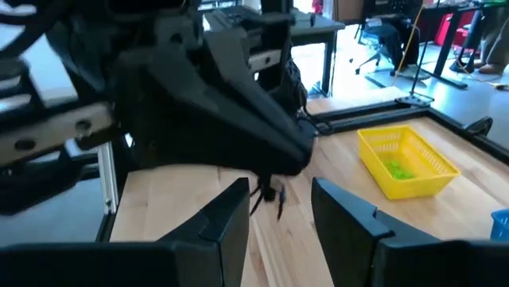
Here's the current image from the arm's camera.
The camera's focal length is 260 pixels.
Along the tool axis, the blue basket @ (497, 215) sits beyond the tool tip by 187 millimeters.
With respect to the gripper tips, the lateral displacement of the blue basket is 301 millimeters to the right.
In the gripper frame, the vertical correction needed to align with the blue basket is 150 millimeters down.
